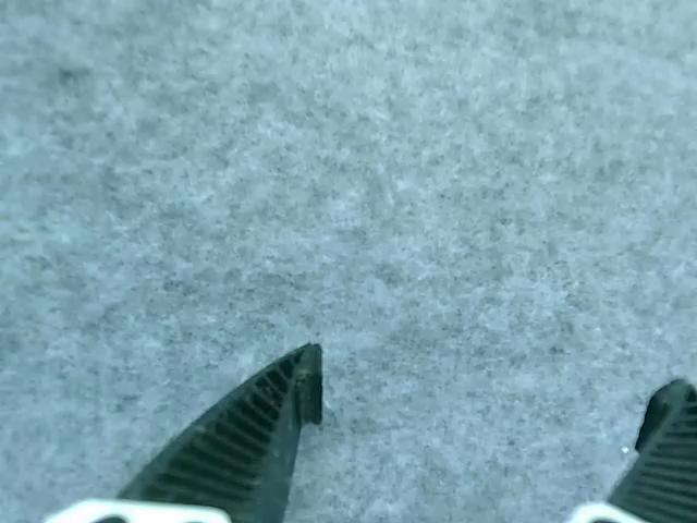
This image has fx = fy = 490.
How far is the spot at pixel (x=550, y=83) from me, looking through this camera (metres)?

Depth: 0.142 metres.

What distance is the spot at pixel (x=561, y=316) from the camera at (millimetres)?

Its depth is about 137 millimetres.

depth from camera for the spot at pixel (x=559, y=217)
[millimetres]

The spot at pixel (x=559, y=217) sits about 139 millimetres away.

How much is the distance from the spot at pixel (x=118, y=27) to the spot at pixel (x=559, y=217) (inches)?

It comes to 5.0 inches.

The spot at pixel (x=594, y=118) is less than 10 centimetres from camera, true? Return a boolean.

false

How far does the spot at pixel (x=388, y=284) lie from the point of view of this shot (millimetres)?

Roughly 130 millimetres.

